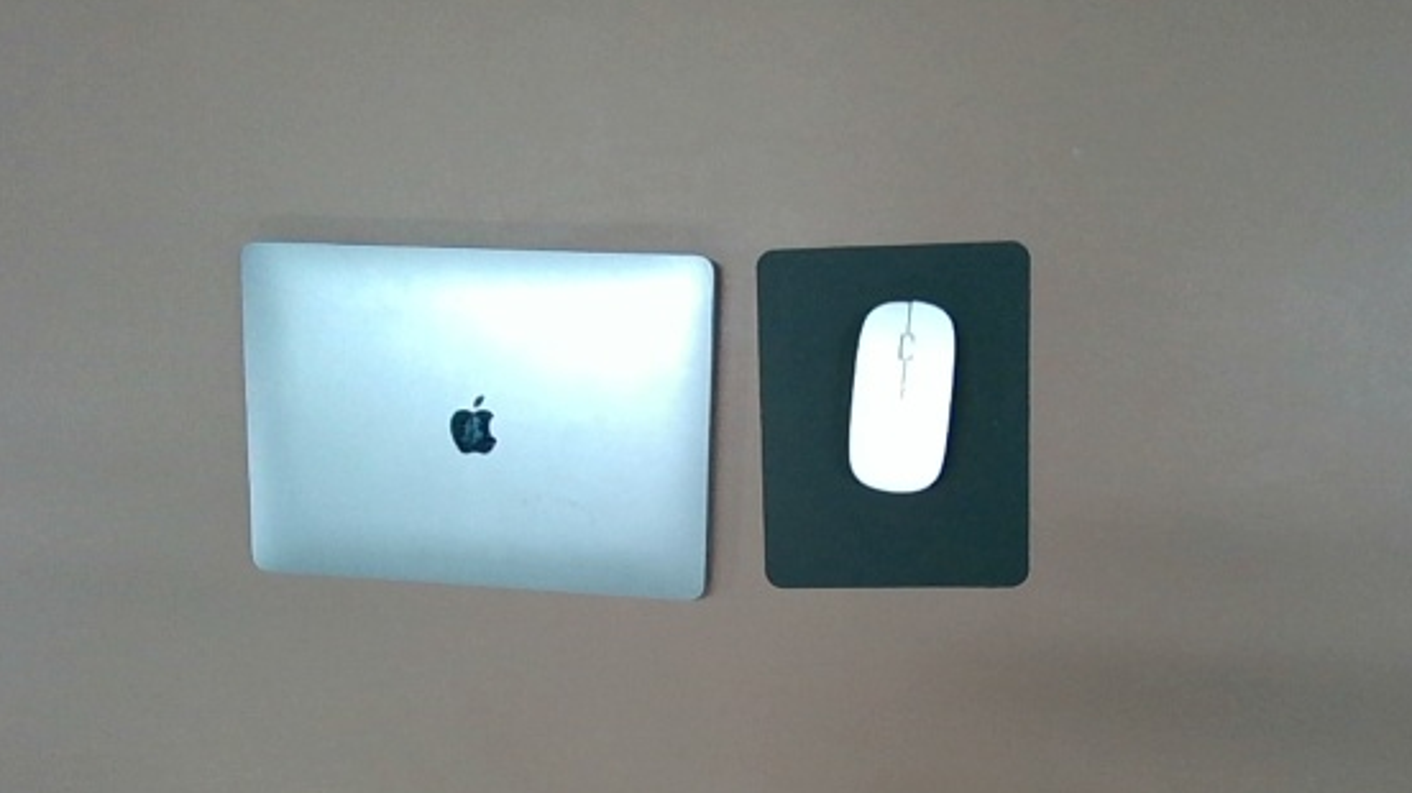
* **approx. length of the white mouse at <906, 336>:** 4in
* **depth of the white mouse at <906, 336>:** 23in
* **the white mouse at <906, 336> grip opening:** 2in
